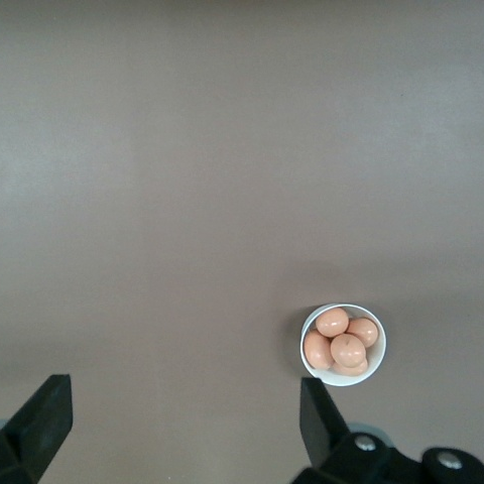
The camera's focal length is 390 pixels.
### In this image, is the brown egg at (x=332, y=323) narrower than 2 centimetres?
no

